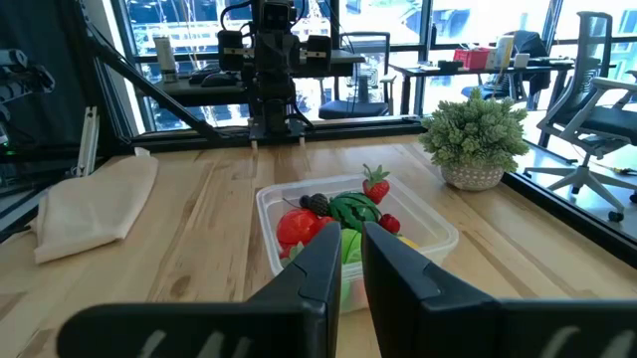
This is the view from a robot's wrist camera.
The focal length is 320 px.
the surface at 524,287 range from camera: 333 millimeters
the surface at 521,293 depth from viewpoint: 326 millimeters
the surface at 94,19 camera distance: 768 millimeters
